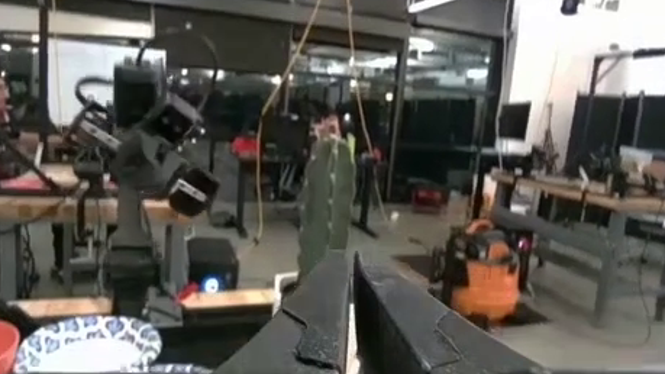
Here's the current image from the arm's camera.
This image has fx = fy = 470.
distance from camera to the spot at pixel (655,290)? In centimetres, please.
Approx. 323.1 centimetres
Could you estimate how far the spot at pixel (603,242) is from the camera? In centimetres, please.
Approx. 305.3 centimetres
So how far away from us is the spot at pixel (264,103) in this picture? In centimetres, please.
Approx. 456.1 centimetres
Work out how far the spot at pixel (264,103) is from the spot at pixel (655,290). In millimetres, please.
Approx. 3476 millimetres
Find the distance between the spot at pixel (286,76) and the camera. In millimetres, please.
Approx. 4673 millimetres
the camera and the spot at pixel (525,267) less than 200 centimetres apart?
No
